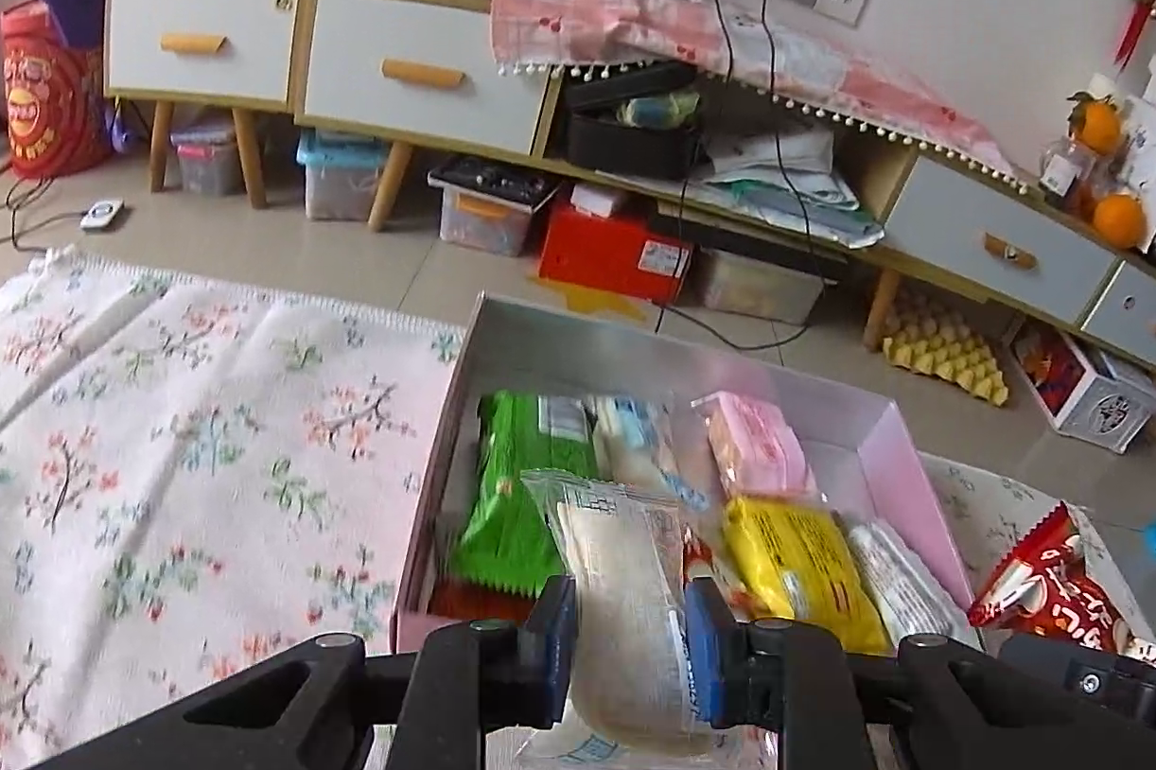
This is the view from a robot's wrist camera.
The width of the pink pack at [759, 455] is 4.1 centimeters.
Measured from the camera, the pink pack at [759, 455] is 31.9 centimeters away.
